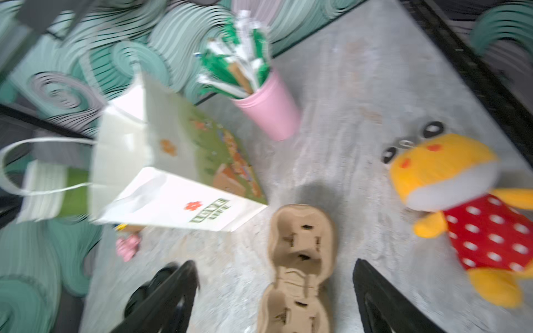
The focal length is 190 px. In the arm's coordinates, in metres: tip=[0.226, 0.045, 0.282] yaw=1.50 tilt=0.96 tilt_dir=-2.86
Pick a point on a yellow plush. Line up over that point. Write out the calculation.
Yellow plush: pixel (447, 178)
Where the gripper would land: (343, 256)
Error right in the picture ~ 0.145 m
Error up in the picture ~ 0.084 m
Picture right, in the arm's axes = (cos(yaw), sin(yaw)) = (cos(1.50), sin(1.50)) = (0.071, 0.997)
Picture up, in the arm's axes = (-sin(yaw), cos(yaw)) = (-0.997, 0.071)
Move = error right * picture right + error up * picture up = 0.145 * (0.071, 0.997) + 0.084 * (-0.997, 0.071) = (-0.073, 0.151) m
Target = tip + move = (0.226, 0.045) + (-0.073, 0.151) = (0.153, 0.196) m
Length of the move = sqrt((-0.073)**2 + 0.151**2) = 0.168 m
Lined up to begin with (within 0.02 m)? 0.168 >= 0.02, so no
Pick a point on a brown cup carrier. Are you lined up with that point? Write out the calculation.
Brown cup carrier: pixel (300, 245)
Where the gripper would land: (343, 256)
Error right in the picture ~ -0.064 m
Error up in the picture ~ 0.018 m
Picture right, in the arm's axes = (cos(yaw), sin(yaw)) = (cos(1.50), sin(1.50)) = (0.071, 0.997)
Picture up, in the arm's axes = (-sin(yaw), cos(yaw)) = (-0.997, 0.071)
Move = error right * picture right + error up * picture up = -0.064 * (0.071, 0.997) + 0.018 * (-0.997, 0.071) = (-0.022, -0.063) m
Target = tip + move = (0.226, 0.045) + (-0.022, -0.063) = (0.204, -0.018) m
Length of the move = sqrt((-0.022)**2 + (-0.063)**2) = 0.067 m
Lined up (within 0.02 m)? 0.067 >= 0.02, so no
